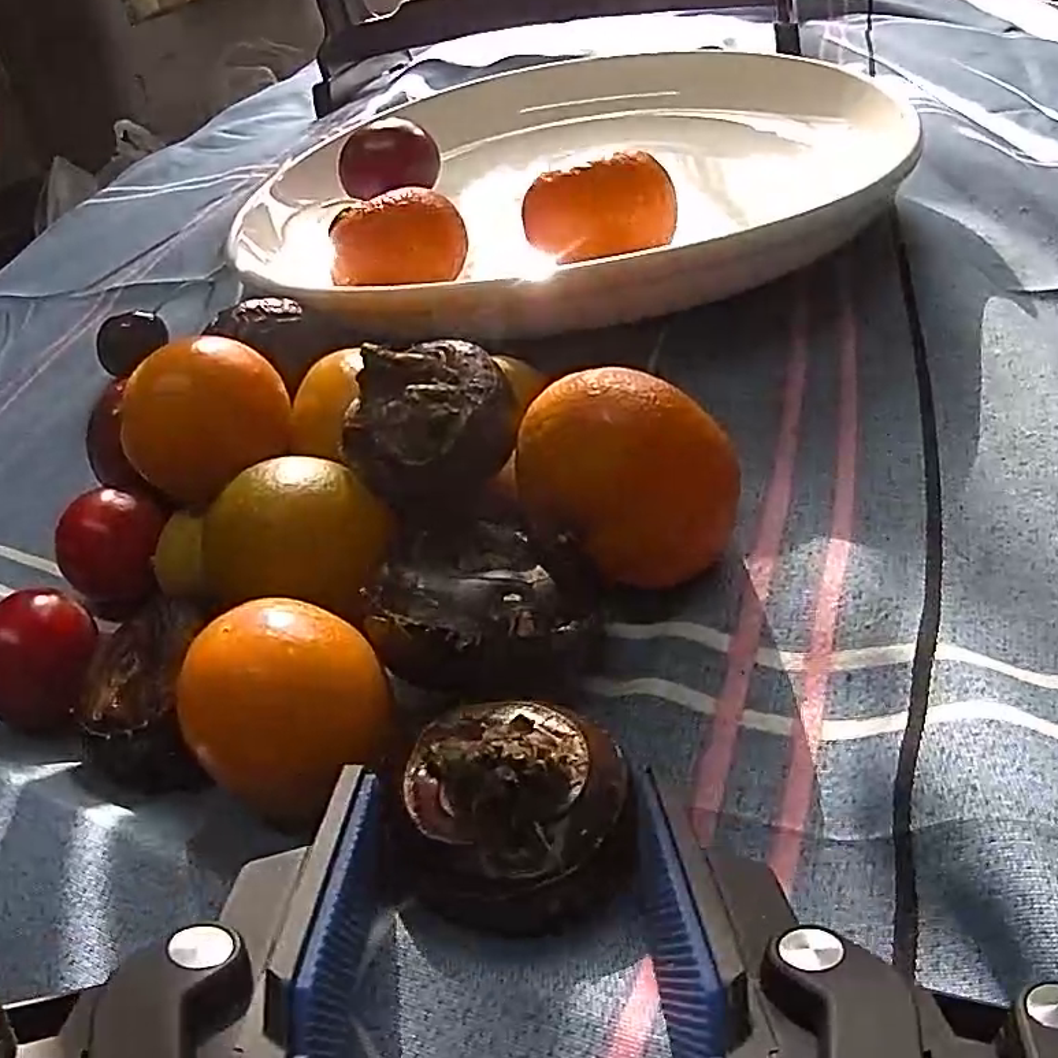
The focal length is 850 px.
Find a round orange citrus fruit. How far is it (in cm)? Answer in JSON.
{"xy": [622, 464], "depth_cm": 14.0}
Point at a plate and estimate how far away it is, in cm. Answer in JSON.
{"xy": [780, 155], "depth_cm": 28.7}
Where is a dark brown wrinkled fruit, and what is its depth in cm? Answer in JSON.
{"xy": [431, 427], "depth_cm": 15.0}
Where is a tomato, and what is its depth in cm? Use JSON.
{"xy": [28, 649], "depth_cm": 15.9}
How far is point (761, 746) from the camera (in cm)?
13.1
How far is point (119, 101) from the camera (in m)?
1.389
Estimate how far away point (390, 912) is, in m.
0.115
